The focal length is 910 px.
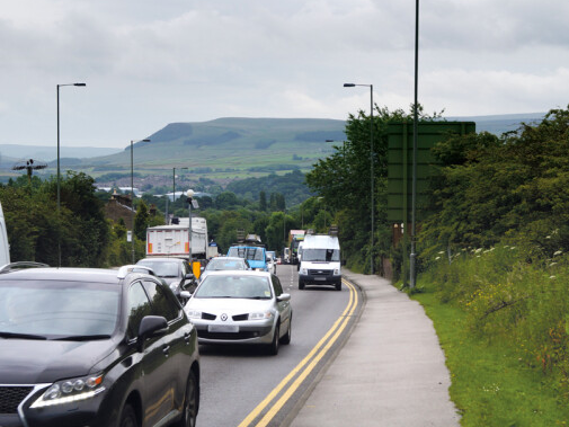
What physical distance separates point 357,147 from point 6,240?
55.4m

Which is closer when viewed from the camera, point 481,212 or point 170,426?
point 170,426

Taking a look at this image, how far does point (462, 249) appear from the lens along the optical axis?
3037 cm

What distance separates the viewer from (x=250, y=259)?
46.6 m

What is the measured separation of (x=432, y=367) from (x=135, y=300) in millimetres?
7563

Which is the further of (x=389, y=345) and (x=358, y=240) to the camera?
(x=358, y=240)

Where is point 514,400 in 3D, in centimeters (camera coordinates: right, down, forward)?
(261, 212, 1023)

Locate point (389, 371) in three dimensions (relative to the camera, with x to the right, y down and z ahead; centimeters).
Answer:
(165, 248, 1424)

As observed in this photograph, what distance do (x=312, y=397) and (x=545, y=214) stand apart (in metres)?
12.5

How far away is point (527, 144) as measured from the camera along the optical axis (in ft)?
92.3

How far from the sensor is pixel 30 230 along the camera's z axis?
1789 inches

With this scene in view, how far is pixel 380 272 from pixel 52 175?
2316cm

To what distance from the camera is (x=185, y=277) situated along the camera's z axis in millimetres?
26859

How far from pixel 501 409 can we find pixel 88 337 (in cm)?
485

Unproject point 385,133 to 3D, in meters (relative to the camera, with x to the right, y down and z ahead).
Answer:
(7.35, -5.79, 65.79)

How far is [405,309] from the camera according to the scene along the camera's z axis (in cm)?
2768

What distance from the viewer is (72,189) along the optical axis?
60225 mm

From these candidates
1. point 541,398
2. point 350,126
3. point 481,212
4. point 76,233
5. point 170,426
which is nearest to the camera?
point 170,426

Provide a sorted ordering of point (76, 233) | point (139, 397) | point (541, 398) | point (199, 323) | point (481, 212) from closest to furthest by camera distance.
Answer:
point (139, 397) → point (541, 398) → point (199, 323) → point (481, 212) → point (76, 233)

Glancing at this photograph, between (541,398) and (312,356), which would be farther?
(312,356)

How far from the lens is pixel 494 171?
2931 cm

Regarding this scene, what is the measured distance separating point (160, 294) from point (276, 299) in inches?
351

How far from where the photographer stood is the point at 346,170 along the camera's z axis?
6860cm
